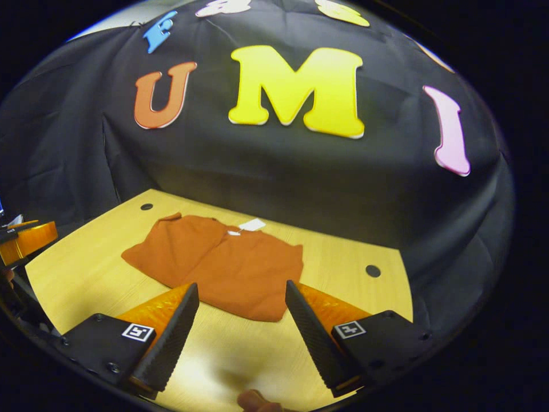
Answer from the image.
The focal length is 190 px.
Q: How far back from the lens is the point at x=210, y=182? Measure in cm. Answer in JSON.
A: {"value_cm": 61.3}
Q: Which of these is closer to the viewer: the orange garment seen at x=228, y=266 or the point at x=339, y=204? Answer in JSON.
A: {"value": "orange garment seen at x=228, y=266"}
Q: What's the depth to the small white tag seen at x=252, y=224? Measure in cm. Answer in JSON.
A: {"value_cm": 63.5}
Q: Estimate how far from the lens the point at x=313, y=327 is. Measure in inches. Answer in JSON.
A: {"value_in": 3.3}
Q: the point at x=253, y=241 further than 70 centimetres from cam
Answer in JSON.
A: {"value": false}
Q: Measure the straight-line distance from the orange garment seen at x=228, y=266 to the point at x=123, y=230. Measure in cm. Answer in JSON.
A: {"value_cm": 40.8}
